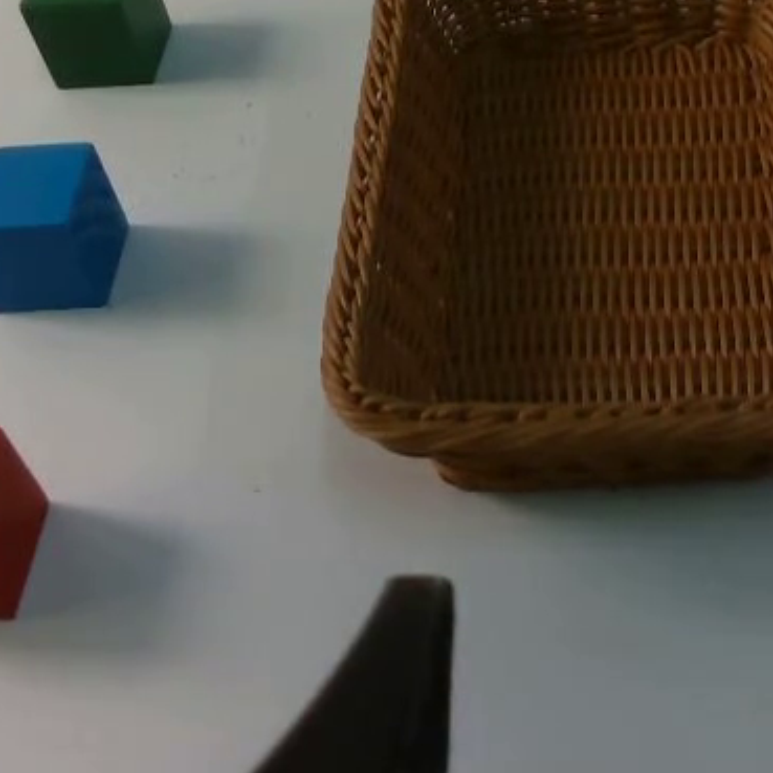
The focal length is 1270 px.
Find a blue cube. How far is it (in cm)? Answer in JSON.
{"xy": [36, 225], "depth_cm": 50.7}
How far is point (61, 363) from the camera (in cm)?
52.5
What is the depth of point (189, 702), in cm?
42.2
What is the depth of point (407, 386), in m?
0.464
